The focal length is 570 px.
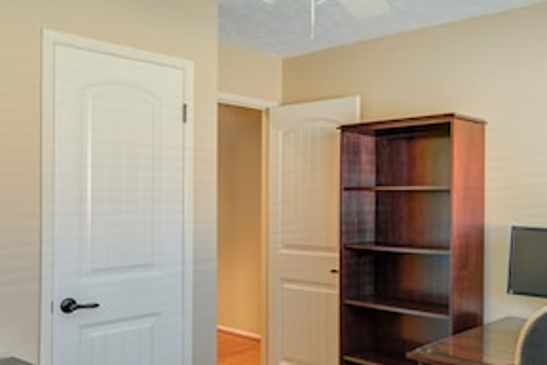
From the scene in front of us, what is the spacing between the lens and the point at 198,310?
318 centimetres

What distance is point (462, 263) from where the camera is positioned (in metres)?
2.90

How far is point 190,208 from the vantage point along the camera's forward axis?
3145mm

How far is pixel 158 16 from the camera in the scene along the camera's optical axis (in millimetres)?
3060

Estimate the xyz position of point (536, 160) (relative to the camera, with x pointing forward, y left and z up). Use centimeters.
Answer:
(281, -138, 12)

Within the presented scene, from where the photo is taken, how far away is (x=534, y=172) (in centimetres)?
281

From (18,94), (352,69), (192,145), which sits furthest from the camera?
(352,69)

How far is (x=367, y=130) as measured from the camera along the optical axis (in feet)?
11.3

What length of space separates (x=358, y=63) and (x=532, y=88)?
50.3 inches

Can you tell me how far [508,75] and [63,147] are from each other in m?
2.22

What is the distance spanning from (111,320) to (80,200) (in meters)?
0.58

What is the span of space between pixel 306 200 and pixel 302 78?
2.94ft

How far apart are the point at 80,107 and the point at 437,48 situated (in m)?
1.94

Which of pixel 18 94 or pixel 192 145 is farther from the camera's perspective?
pixel 192 145

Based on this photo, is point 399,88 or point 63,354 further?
point 399,88

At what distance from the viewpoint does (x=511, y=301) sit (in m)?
2.89

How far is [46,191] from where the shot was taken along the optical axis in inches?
107

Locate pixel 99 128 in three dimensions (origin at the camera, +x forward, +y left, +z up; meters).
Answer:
(2.87, 0.76, 0.24)

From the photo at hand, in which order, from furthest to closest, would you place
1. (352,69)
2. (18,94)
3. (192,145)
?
1. (352,69)
2. (192,145)
3. (18,94)

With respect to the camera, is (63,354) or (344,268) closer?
(63,354)

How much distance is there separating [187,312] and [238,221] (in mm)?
2846

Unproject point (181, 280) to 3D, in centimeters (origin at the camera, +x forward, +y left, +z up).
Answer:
(310, 44, -50)

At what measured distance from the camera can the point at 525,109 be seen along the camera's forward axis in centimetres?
287
